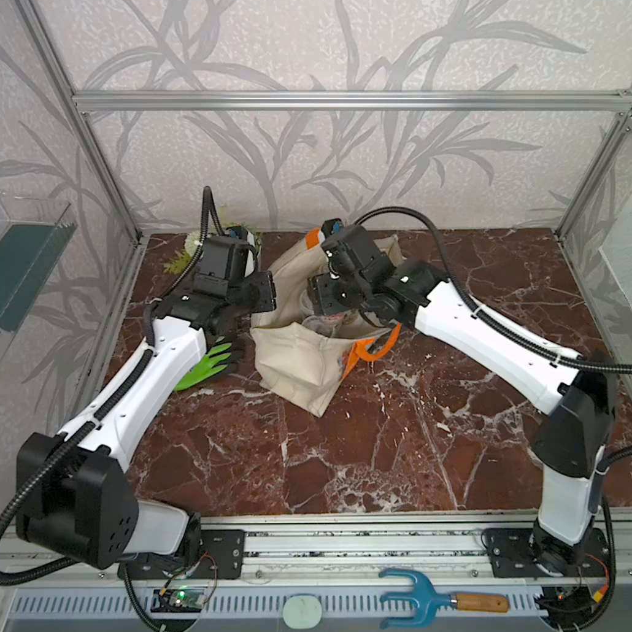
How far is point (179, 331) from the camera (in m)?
0.544
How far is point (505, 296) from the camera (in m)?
1.102
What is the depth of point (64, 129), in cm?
96.6
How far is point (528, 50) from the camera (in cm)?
90.8
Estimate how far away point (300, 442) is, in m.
0.877
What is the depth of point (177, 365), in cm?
52.6
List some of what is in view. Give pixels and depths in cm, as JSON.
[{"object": "green circuit board", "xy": [171, 600], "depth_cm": 72.3}, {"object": "right base wiring bundle", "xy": [570, 610], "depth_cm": 73.3}, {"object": "white oval button", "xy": [299, 611], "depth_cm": 68.0}, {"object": "green black garden glove", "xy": [208, 366], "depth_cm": 96.1}]
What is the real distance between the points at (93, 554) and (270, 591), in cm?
41.4
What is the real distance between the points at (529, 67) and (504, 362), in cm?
71.7
